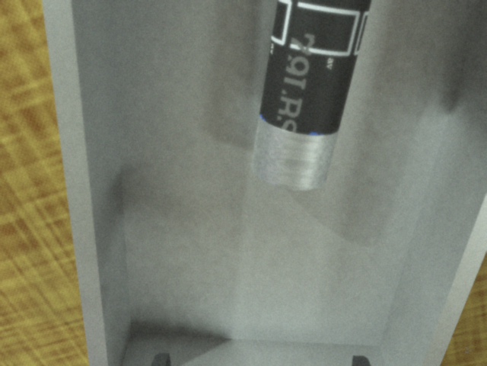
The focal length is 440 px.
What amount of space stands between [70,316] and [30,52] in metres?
0.096

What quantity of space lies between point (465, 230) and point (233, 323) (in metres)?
0.087

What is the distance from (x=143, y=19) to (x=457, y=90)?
0.087m

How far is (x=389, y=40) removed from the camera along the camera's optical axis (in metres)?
0.115

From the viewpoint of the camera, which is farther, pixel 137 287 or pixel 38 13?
pixel 137 287

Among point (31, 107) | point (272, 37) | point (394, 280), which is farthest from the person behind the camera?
point (394, 280)

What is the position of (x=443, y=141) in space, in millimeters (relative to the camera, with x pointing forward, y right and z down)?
(126, 58, -12)

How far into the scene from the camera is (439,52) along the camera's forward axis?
116mm

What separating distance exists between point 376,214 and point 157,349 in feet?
0.297

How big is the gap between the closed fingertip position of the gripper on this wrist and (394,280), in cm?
6.6

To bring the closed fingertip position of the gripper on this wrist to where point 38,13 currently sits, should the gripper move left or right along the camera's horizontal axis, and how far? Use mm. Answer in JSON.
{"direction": "left", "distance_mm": 57}

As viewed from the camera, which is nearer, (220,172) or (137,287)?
(220,172)

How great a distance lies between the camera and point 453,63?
11.7cm

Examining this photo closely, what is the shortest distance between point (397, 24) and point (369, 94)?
1.9 centimetres

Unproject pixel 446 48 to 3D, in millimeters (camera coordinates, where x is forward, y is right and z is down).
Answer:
(116, 54, -36)

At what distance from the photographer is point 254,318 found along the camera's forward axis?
160 mm

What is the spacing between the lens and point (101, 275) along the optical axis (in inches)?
4.62

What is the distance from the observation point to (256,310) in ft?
0.518

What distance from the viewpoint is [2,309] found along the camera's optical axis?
0.528 ft

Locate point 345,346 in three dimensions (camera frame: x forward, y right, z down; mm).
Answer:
(165, 38, 62)

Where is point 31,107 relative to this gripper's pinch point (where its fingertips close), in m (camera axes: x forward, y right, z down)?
(0.017, -0.065, -0.066)

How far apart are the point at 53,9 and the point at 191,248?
84 millimetres

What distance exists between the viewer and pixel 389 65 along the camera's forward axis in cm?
11.7

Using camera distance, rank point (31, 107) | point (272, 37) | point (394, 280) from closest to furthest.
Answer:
point (272, 37)
point (31, 107)
point (394, 280)

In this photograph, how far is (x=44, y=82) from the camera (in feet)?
0.401

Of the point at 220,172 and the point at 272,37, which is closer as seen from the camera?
the point at 272,37
